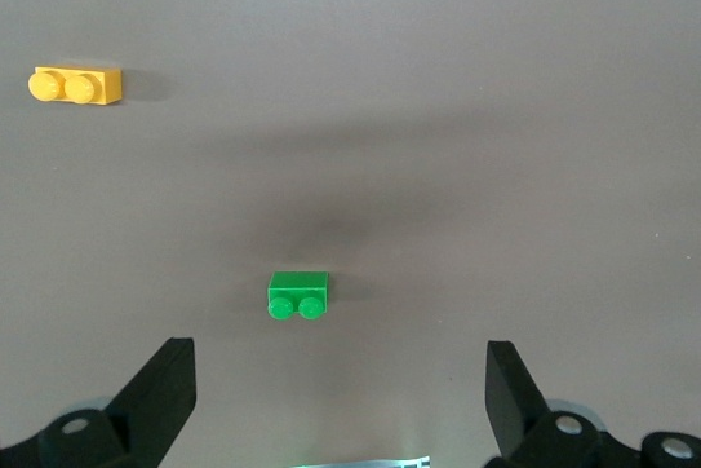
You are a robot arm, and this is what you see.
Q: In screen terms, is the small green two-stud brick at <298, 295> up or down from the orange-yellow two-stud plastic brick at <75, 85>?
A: down
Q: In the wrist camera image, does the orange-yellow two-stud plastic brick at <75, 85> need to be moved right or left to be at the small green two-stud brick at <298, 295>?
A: right
